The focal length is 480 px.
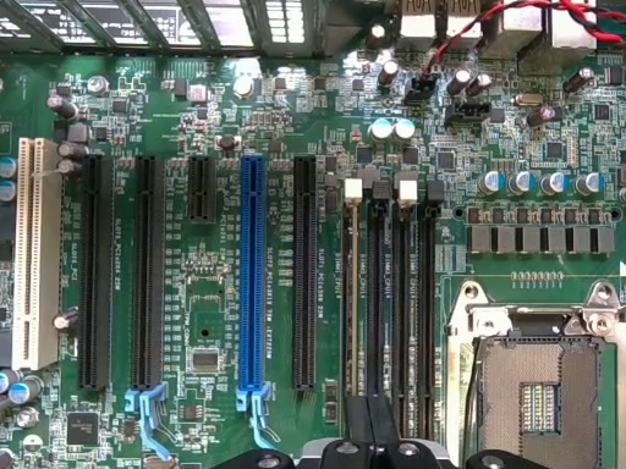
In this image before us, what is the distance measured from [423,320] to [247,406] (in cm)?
7.6

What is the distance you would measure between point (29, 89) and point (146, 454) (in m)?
0.15

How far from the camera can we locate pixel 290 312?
195 millimetres

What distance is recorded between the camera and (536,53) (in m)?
0.18

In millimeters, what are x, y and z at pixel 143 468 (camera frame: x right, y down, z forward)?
(-67, 93, 193)

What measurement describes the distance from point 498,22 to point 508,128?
0.143 ft

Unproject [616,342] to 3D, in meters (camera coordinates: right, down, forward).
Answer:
(0.126, 0.045, 0.194)

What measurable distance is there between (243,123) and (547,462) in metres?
0.19

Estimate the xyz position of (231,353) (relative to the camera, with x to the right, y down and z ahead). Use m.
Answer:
(-0.032, 0.048, 0.195)

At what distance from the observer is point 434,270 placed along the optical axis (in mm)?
192

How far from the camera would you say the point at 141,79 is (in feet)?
0.65

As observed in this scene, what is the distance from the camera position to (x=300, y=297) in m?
0.19

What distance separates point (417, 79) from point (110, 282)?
0.474ft

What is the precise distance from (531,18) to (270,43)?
0.320 feet

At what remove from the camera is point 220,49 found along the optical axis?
19.3 centimetres

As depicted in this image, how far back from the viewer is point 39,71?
0.20m

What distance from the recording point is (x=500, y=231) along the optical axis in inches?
7.50

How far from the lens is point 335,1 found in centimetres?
18.5
